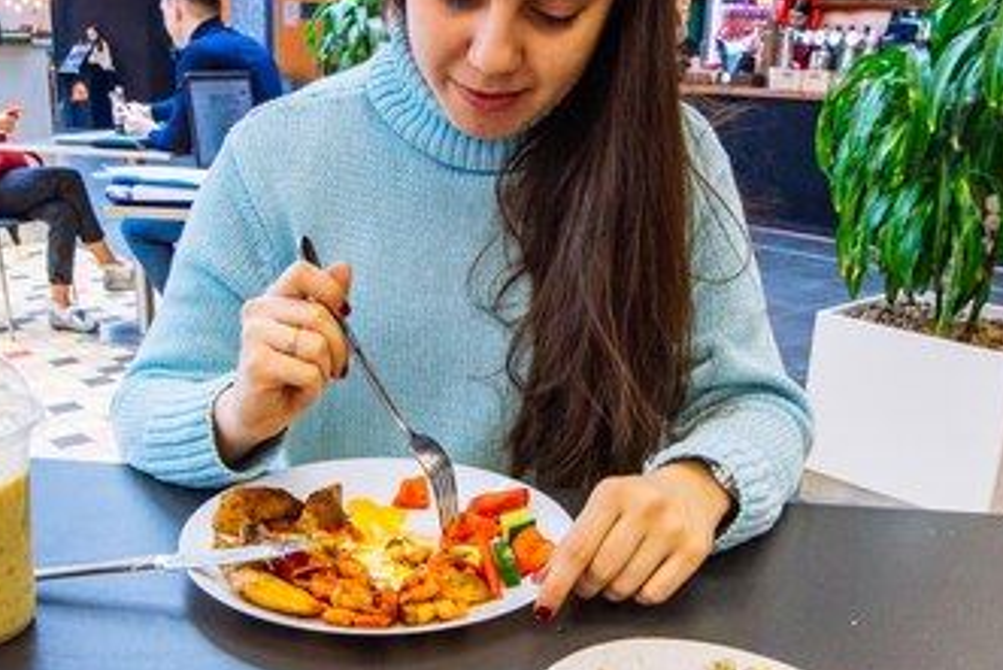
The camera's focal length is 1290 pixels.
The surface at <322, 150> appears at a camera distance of 95.2 centimeters.
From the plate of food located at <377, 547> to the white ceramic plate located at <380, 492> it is 7.7 centimeters.
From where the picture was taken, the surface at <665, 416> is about 89.3 centimeters away.
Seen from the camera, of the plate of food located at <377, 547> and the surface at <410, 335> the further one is the surface at <410, 335>.
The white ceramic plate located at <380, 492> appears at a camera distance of 81.9 centimeters.
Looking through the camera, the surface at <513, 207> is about 92.4 centimeters away.
